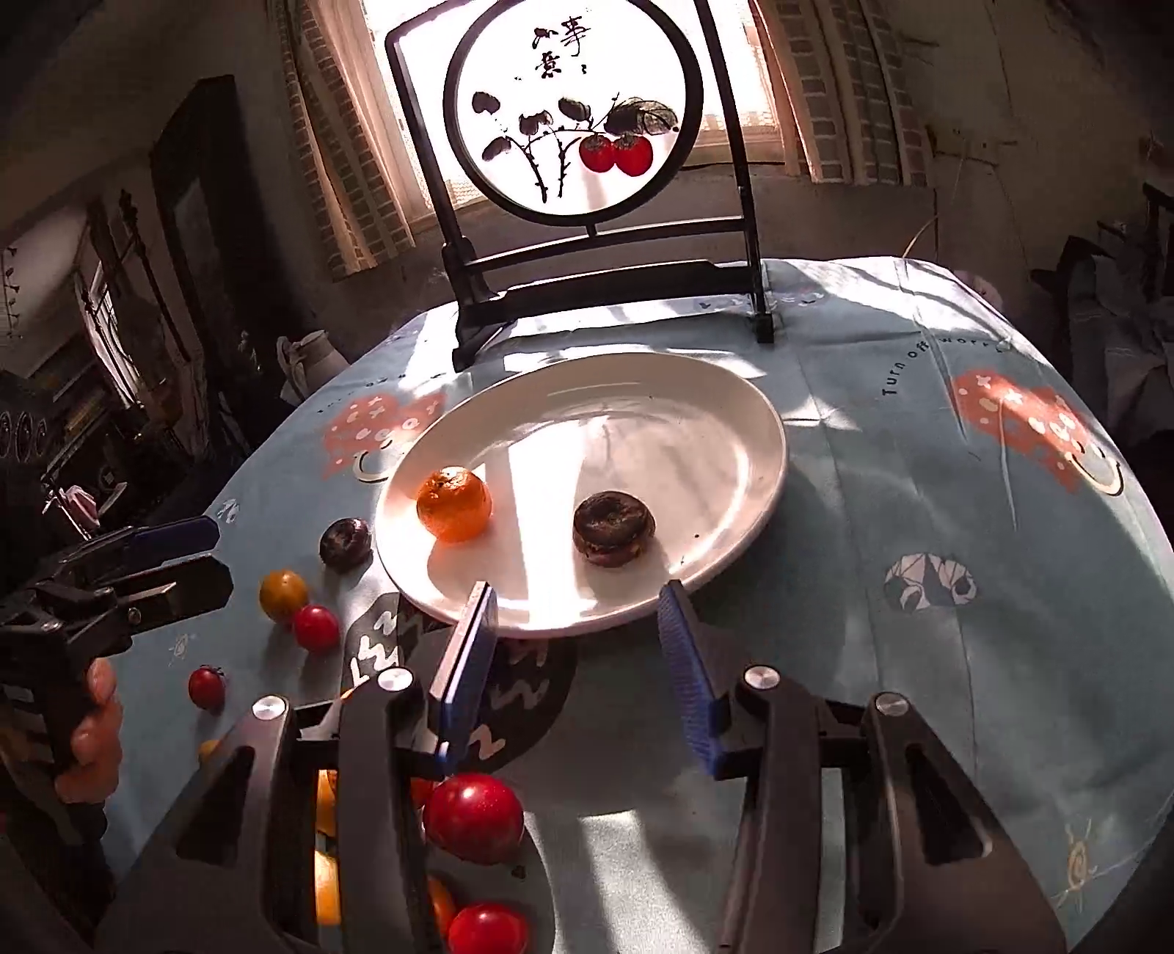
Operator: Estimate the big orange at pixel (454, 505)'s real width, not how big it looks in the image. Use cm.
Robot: 4.6 centimetres
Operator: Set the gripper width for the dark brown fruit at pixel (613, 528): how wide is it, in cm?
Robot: 4.0 centimetres
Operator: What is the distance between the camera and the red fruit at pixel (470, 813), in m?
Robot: 0.124 metres
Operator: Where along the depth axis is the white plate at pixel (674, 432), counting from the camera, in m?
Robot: 0.306 metres
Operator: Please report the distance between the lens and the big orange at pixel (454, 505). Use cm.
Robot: 25.1 centimetres
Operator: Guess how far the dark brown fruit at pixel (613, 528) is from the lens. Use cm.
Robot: 22.4 centimetres
